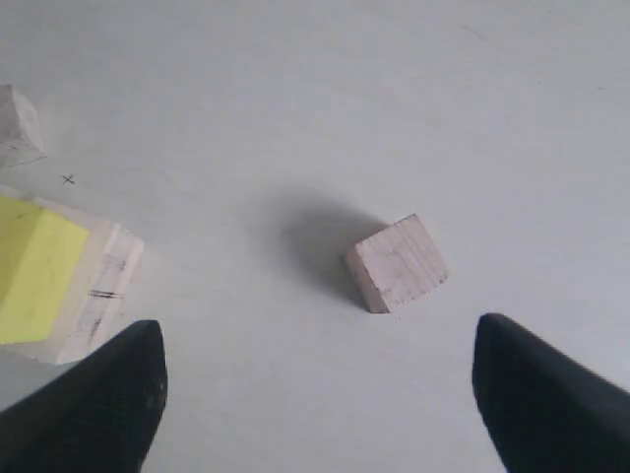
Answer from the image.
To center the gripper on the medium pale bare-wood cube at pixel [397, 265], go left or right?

right

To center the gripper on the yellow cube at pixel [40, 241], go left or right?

left

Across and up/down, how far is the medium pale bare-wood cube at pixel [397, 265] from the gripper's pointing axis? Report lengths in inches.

2.2 in right, 2.7 in down

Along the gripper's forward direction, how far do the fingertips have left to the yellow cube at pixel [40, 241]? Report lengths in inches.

3.8 in

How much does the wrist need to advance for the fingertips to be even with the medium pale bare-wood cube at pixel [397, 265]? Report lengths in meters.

0.184 m

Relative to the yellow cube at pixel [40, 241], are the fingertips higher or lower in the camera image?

lower

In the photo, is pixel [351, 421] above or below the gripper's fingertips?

below

